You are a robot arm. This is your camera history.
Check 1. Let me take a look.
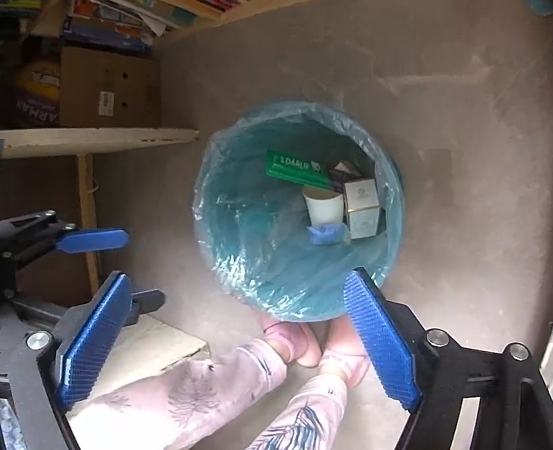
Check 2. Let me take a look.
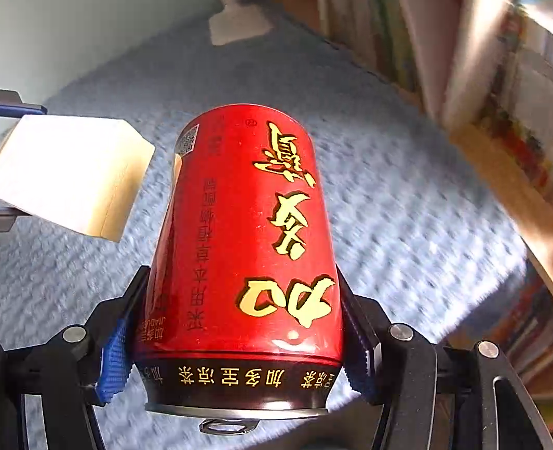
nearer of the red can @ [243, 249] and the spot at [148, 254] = red can @ [243, 249]
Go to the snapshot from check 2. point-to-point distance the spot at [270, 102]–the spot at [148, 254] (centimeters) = 26.7
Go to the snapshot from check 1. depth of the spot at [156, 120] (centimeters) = 68.4
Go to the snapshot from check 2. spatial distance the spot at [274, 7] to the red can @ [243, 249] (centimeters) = 70.4
